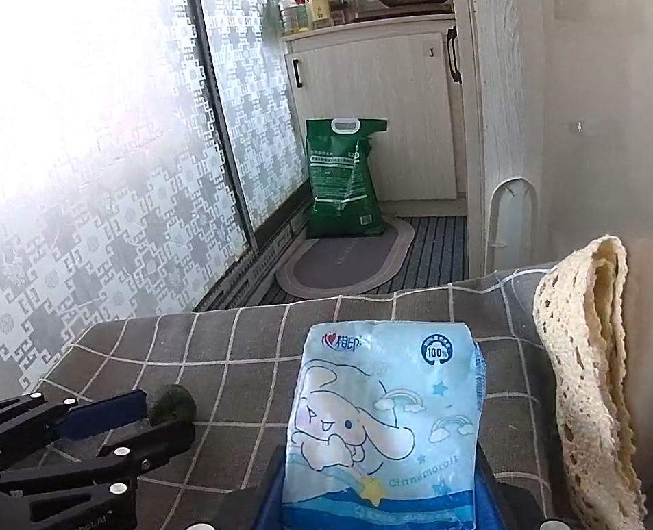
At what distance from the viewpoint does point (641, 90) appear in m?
0.102

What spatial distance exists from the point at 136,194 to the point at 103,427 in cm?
68.0

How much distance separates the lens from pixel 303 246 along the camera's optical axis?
1.460 m

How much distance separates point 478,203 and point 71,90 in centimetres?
70.2

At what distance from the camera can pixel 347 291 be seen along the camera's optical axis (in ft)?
3.820

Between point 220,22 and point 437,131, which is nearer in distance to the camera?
point 220,22

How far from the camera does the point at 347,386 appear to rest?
119 mm

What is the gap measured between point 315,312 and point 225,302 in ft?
2.781

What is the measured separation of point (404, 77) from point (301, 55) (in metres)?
0.363

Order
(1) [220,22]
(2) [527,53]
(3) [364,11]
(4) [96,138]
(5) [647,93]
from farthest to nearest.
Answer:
(3) [364,11], (1) [220,22], (4) [96,138], (2) [527,53], (5) [647,93]

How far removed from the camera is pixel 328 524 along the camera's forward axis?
0.091 m

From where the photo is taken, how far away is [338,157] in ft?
4.641

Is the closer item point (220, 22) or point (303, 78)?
point (220, 22)

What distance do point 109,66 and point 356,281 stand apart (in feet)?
2.815

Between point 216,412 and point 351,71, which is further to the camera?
point 351,71

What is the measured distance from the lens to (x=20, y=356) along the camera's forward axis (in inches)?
19.99

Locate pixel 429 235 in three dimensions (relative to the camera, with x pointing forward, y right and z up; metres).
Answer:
(1.377, 0.341, 0.105)

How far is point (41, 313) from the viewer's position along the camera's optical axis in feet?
1.830

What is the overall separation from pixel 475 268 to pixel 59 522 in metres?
0.594

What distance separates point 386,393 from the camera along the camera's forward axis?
0.115m

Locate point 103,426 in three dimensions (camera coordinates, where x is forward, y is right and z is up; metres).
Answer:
(0.196, -0.126, -0.081)

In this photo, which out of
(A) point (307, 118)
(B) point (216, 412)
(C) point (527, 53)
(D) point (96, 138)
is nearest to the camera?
(B) point (216, 412)

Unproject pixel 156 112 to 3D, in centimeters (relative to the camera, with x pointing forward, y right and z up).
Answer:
(82.5, -37.2, 34.3)
